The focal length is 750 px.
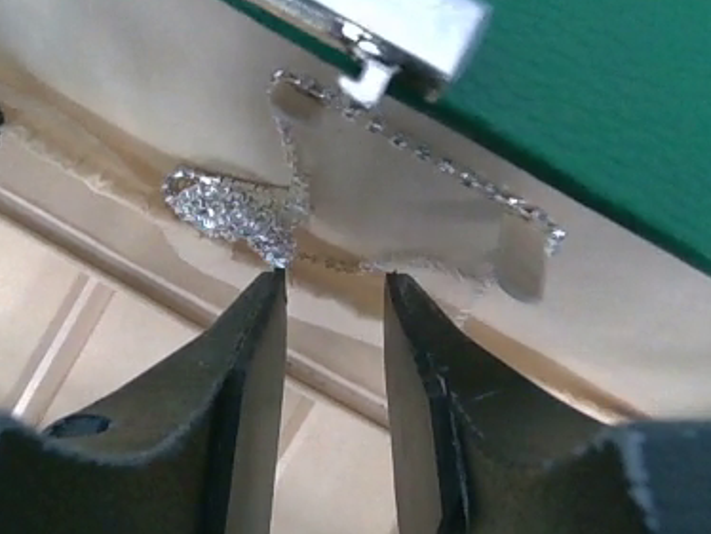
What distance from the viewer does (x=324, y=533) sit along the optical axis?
0.916 ft

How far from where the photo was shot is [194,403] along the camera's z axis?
0.084 m

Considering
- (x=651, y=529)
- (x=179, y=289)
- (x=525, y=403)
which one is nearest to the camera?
(x=651, y=529)

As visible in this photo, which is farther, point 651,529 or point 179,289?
point 179,289

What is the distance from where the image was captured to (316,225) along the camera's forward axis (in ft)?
0.555

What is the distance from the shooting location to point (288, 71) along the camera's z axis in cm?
11.8

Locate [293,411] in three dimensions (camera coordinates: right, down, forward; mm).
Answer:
(-23, 51, 278)

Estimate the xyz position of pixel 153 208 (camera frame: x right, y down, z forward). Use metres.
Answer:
(-0.050, -0.015, 0.179)

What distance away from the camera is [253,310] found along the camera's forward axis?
0.119 meters

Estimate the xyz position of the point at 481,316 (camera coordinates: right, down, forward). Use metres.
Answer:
(0.028, 0.010, 0.172)

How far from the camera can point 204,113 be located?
140mm

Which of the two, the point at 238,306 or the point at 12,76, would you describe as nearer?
the point at 238,306

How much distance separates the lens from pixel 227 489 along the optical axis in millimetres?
77

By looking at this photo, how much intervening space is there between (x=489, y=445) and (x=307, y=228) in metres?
0.109

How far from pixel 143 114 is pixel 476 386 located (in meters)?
0.097

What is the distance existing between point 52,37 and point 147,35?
31 mm

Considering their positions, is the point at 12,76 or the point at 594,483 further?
the point at 12,76

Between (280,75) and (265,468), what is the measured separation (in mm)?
62

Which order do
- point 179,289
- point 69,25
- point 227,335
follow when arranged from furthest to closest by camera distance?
point 179,289 > point 69,25 > point 227,335

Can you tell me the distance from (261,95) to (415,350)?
2.11 inches

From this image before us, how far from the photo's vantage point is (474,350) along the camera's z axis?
10.3 centimetres

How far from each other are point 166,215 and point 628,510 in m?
0.160

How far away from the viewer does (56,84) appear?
0.158 metres
